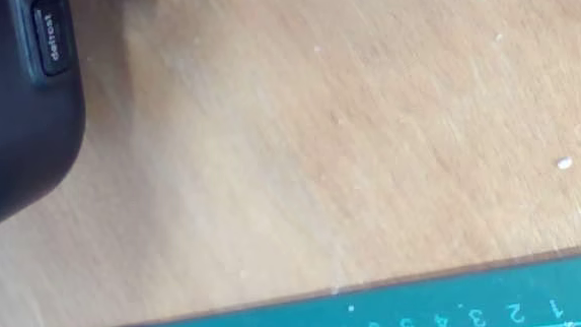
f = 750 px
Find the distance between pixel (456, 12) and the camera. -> 27.5 centimeters
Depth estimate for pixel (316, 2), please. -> 29.3 centimeters
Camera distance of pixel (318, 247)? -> 32.7 centimeters
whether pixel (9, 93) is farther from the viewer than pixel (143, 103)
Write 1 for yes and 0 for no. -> 0
